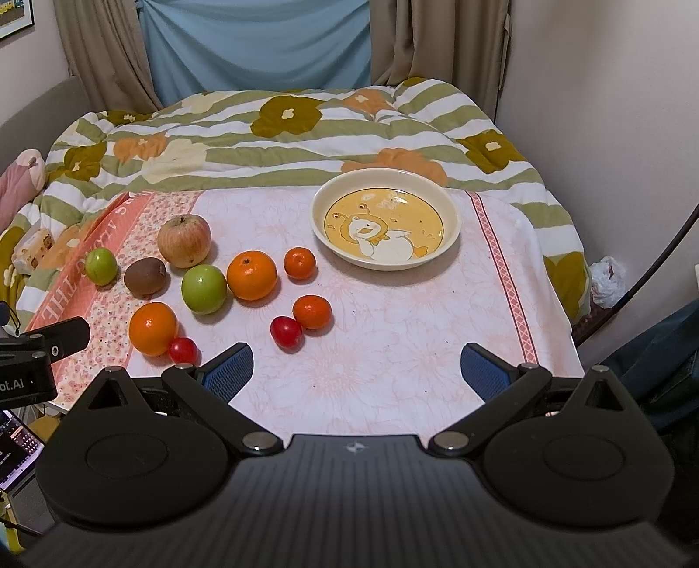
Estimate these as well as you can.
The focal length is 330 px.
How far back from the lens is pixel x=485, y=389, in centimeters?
Around 11.0 cm
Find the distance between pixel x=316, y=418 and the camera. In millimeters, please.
Around 279 mm
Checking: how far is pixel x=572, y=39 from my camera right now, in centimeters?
Around 70.3 cm
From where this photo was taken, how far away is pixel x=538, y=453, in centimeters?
Around 4.7 cm
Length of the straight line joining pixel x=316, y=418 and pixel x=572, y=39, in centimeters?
Around 128.2 cm
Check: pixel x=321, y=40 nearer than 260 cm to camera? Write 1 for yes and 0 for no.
1
